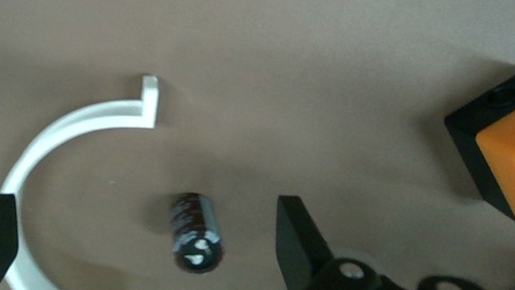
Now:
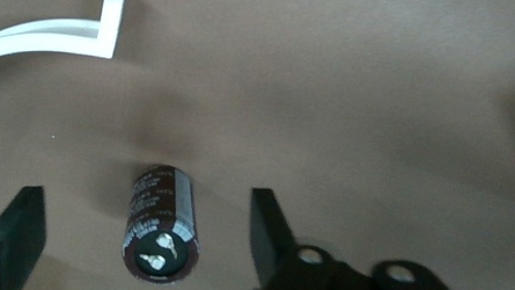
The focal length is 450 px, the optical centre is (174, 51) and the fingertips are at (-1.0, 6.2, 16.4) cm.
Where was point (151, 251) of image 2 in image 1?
[193, 252]
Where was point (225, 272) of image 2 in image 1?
[240, 263]
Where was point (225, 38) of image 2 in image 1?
[225, 102]
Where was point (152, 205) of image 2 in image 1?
[189, 222]
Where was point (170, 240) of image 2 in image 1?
[205, 243]
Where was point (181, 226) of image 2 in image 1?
[210, 233]
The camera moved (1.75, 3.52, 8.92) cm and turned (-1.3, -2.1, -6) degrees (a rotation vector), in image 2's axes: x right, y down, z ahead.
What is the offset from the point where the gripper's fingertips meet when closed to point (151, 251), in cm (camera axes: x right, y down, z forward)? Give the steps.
Match in image 1: (193, 252)
Lens distortion: small
With the camera's turn undone = (193, 252) rotated by (1.3, 2.1, 6) degrees = (189, 242)
Parallax in x = 189 − 151 = 38 px
Pixels from centre = 189 − 174 = 15 px
Depth = (focal length × move right − pixels from centre × move ahead) ÷ parallax = (450 × 1.75 − 15 × 8.92) ÷ 38 = (787.5 − 133.8) ÷ 38 = 653.7 ÷ 38 = 17.2 cm
Right of the camera = (x − centre x) × depth ÷ focal length = (151 − 174) × 17.2 ÷ 450 = -0.9 cm
Down from the camera = (y − centre y) × depth ÷ focal length = (251 − 51) × 17.2 ÷ 450 = 7.6 cm
Offset = (right, down, depth) − fingertips = (-0.9, 7.6, 17.2) − (-1.0, 6.2, 16.4) = (0.1, 1.4, 0.8) cm
Between the fingers? maybe
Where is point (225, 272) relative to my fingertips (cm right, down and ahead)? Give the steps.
Match in image 1: (240, 263)
Lens distortion: small, but the shift is too small to rely on once the turn is undone
Depth ≈ 22.2 cm
Right of the camera = (x − centre x) × depth ÷ focal length = (225 − 174) × 22.2 ÷ 450 = 2.5 cm
Down from the camera = (y − centre y) × depth ÷ focal length = (272 − 51) × 22.2 ÷ 450 = 10.9 cm
Offset = (right, down, depth) − fingertips = (2.5, 10.9, 22.2) − (-1.0, 6.2, 16.4) = (3.5, 4.7, 5.8) cm
Between the fingers? no
